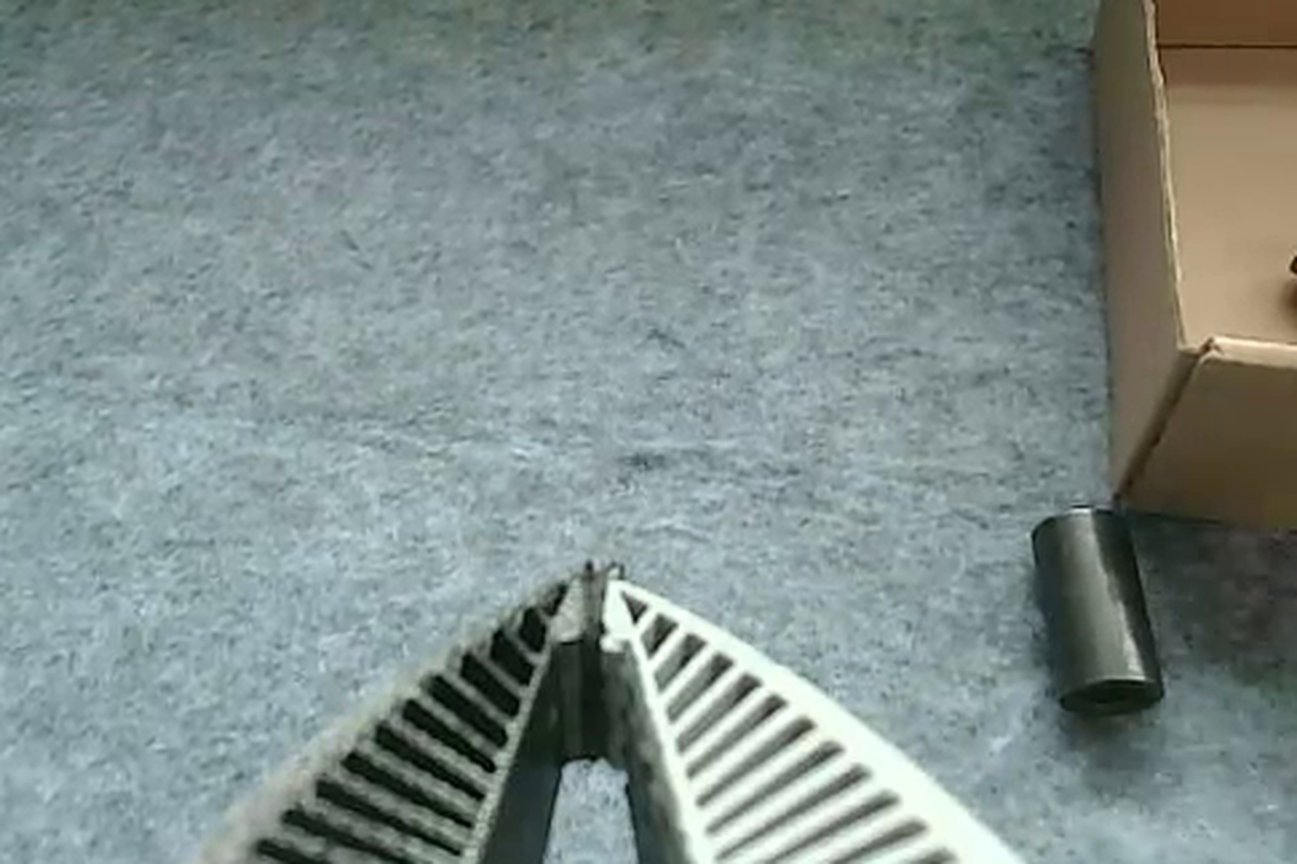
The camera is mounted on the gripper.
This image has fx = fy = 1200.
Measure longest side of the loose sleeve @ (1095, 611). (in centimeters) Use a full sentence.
A ruler laid along the loose sleeve @ (1095, 611) would read about 4 cm.

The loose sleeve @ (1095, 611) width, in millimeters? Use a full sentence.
The breadth of the loose sleeve @ (1095, 611) is about 17 mm.

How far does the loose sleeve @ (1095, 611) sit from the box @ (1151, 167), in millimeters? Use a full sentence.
The segment joining the box @ (1151, 167) and the loose sleeve @ (1095, 611) has a length of 87 mm.

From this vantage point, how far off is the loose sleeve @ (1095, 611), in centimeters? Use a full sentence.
The distance between the lens and the loose sleeve @ (1095, 611) is 21 cm.

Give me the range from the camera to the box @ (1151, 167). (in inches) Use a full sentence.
The box @ (1151, 167) lies at roughly 9 in from the camera.

